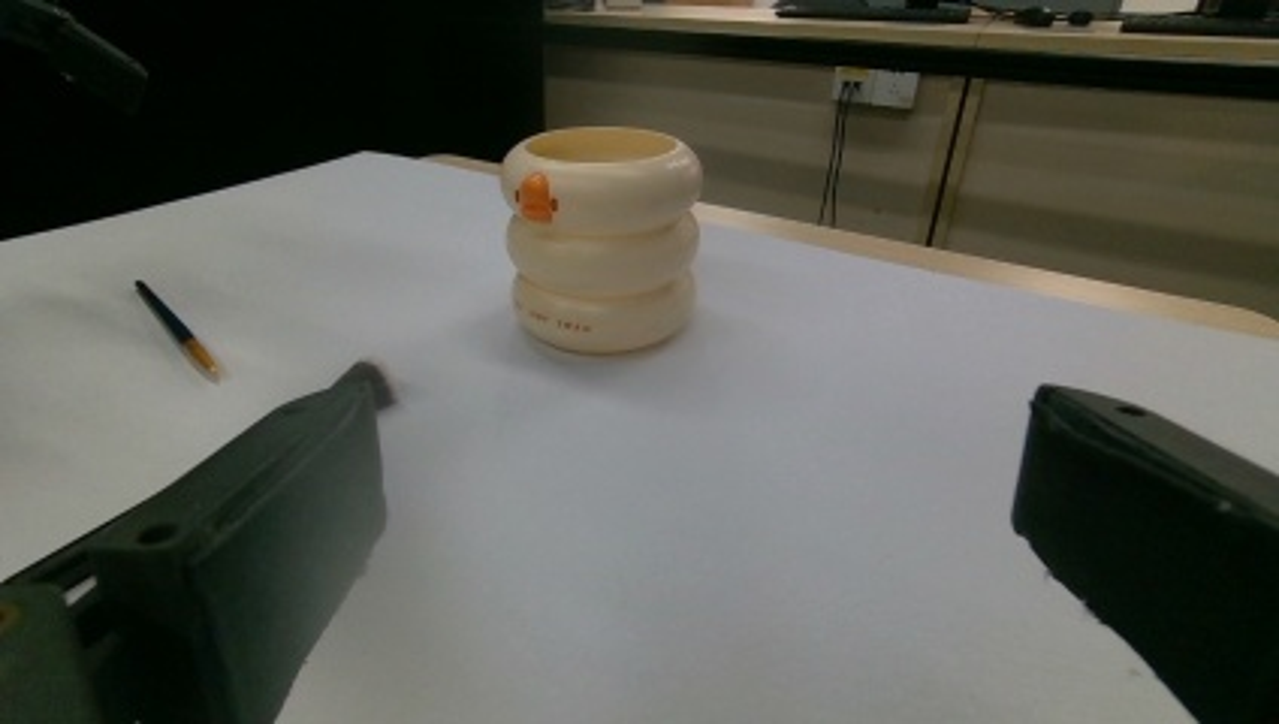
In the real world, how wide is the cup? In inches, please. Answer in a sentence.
To fit around the cup, the fingers should spread 3.8 inches.
